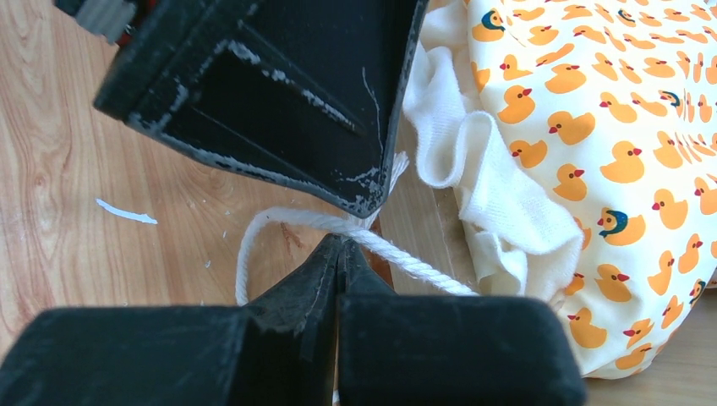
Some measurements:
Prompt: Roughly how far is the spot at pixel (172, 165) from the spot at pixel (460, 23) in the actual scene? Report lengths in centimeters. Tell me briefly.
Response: distance from the spot at pixel (172, 165) to the spot at pixel (460, 23) is roughly 18.9 centimetres

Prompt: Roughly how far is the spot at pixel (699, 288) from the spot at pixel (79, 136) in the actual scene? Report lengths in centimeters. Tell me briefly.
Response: distance from the spot at pixel (699, 288) to the spot at pixel (79, 136) is roughly 32.0 centimetres

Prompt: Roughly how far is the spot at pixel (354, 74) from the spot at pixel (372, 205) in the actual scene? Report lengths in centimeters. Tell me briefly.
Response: distance from the spot at pixel (354, 74) to the spot at pixel (372, 205) is roughly 4.7 centimetres

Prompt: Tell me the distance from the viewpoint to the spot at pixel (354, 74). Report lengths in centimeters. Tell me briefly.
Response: From the viewpoint of this photo, the spot at pixel (354, 74) is 8.6 centimetres away.

